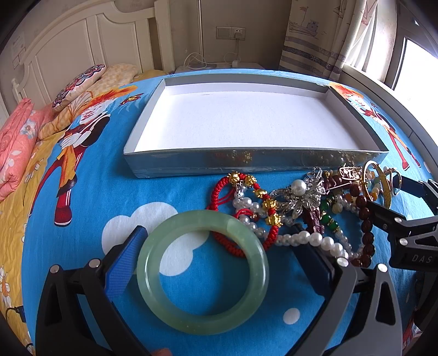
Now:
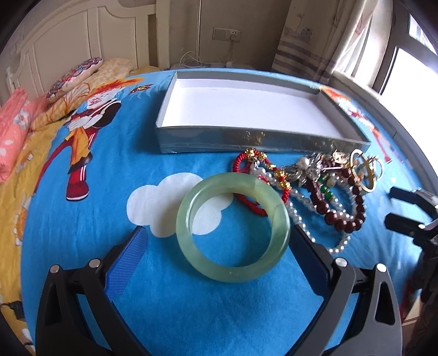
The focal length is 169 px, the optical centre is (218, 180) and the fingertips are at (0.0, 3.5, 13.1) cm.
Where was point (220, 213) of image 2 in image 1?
[191, 252]
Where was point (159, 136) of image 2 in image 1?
[129, 162]
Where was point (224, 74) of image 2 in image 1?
[219, 76]
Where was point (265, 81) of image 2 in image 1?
[268, 81]
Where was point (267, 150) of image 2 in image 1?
[258, 170]
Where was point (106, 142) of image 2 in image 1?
[90, 163]
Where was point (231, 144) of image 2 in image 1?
[211, 167]
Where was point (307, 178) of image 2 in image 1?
[303, 209]
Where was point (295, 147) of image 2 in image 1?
[295, 163]
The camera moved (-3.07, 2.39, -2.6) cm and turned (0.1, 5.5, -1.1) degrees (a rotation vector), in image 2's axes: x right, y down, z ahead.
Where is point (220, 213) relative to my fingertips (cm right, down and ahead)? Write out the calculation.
Same point in image 1: (191, 252)
Lens distortion: small
Without the rotation = (191, 252) rotated by (-0.1, -5.5, 1.1) degrees = (173, 253)
Parallax in x = 173 - 220 = -47 px
Pixels from centre = 173 - 218 = -45 px
Depth = (focal length * move right - pixels from centre * move ahead) / parallax = (169 * (-3.07) - (-45) * (-2.6)) / (-47) = (-518.83 - 117) / (-47) = -635.83 / (-47) = 13.5 cm
Right of the camera = (x - centre x) * depth / focal length = (220 - 218) * 13.5 / 169 = 0.2 cm
Down from the camera = (y - centre y) * depth / focal length = (213 - 180) * 13.5 / 169 = 2.6 cm
From the fingertips = (right, down, depth) - fingertips = (0.2, 2.6, 13.5) - (0.0, 3.5, 13.1) = (0.2, -0.9, 0.4) cm
Between the fingers? maybe
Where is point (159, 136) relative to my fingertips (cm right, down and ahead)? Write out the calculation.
Same point in image 1: (129, 162)
Lens distortion: too large to triangulate
Estimated depth: about 14.2 cm
Right of the camera: about -5.3 cm
Down from the camera: about -4.0 cm
From the fingertips = (right, down, depth) - fingertips = (-5.3, -4.0, 14.2) - (0.0, 3.5, 13.1) = (-5.3, -7.5, 1.1) cm
Between the fingers? no
